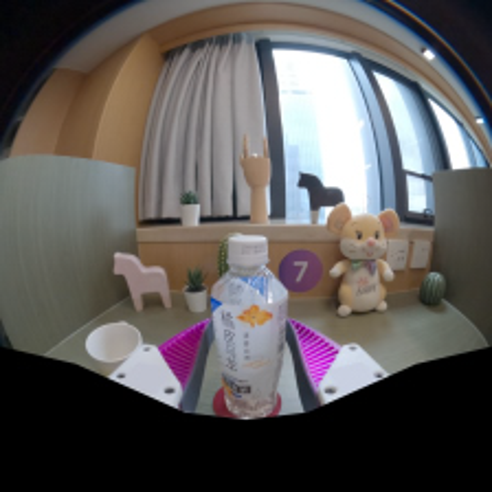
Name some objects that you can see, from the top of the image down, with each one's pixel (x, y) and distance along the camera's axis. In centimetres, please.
1. gray curtain: [207, 95], 69.6 cm
2. wooden hand model: [255, 168], 54.8 cm
3. black horse figurine: [319, 196], 50.8 cm
4. green cactus: [189, 196], 51.6 cm
5. potted succulent: [189, 209], 51.9 cm
6. mouse plush toy: [363, 238], 36.3 cm
7. green cactus: [222, 251], 42.2 cm
8. green cactus: [194, 275], 43.8 cm
9. pink horse figurine: [141, 280], 41.5 cm
10. potted succulent: [194, 291], 44.4 cm
11. white cup: [108, 345], 20.1 cm

